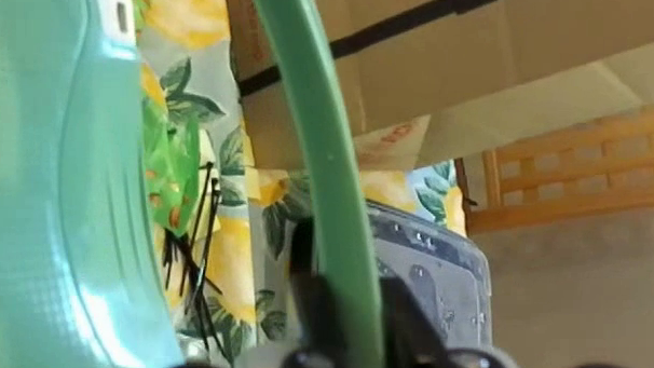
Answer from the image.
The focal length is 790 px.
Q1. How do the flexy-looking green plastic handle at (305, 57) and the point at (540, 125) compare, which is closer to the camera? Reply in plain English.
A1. In the comparison between the flexy-looking green plastic handle at (305, 57) and the point at (540, 125), the closer to the camera is the flexy-looking green plastic handle at (305, 57).

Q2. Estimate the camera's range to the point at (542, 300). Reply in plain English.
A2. From the viewpoint of this photo, the point at (542, 300) is 158.3cm away.

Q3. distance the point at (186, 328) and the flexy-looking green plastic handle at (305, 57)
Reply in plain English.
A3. The Euclidean distance from the point at (186, 328) to the flexy-looking green plastic handle at (305, 57) measures 40.3cm.

